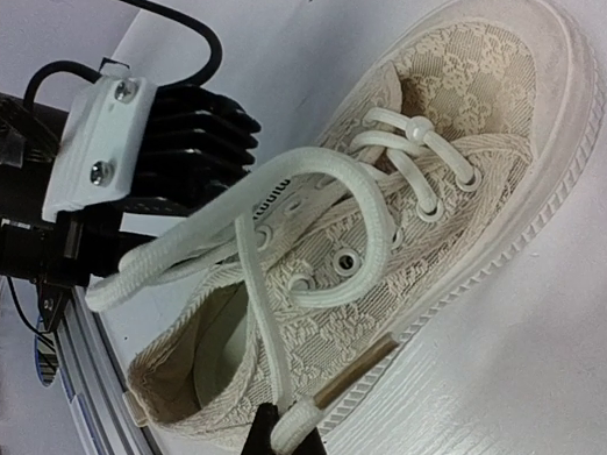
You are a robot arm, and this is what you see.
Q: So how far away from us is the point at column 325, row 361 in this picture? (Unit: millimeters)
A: roughly 128 mm
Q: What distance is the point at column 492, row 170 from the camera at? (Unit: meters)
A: roughly 0.117 m
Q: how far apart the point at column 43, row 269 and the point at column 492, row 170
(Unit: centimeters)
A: roughly 46.8 cm
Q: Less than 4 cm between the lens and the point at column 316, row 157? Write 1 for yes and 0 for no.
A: 0
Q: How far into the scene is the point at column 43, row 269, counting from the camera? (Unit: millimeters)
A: roughly 402 mm
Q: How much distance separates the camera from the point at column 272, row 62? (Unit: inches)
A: roughly 10.6 in
